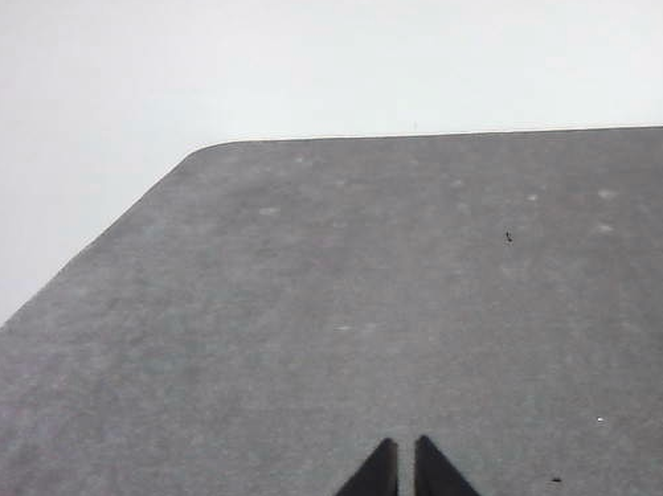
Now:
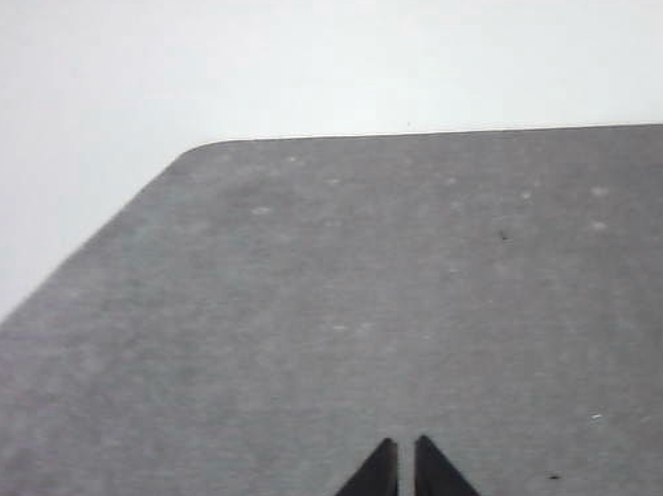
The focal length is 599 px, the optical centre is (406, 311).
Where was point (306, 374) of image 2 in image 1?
[310, 374]
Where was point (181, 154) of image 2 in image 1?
[190, 154]
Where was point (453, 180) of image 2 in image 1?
[459, 182]
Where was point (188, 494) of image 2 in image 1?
[191, 491]
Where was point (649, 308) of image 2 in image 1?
[654, 312]
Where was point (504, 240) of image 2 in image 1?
[510, 241]
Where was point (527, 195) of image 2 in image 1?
[534, 197]
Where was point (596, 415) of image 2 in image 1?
[599, 419]
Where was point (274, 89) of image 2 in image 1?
[283, 90]
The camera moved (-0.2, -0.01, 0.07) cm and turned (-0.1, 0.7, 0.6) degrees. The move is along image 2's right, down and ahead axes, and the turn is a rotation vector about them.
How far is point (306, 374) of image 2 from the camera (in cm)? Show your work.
Match in image 1: (310, 374)
Lens distortion: small
With the camera's turn undone = (310, 374) rotated by (0.1, -0.7, -0.6) degrees = (303, 374)
Parallax in x = 303 - 306 = -3 px, too small to triangulate
Estimated depth ~ 34.0 cm
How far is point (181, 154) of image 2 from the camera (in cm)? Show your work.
Match in image 1: (190, 154)
Lens distortion: small
With the camera's turn undone = (190, 154) rotated by (0.1, -0.7, -0.6) degrees = (180, 154)
Parallax in x = 180 - 181 = -1 px, too small to triangulate
Estimated depth ~ 73.1 cm
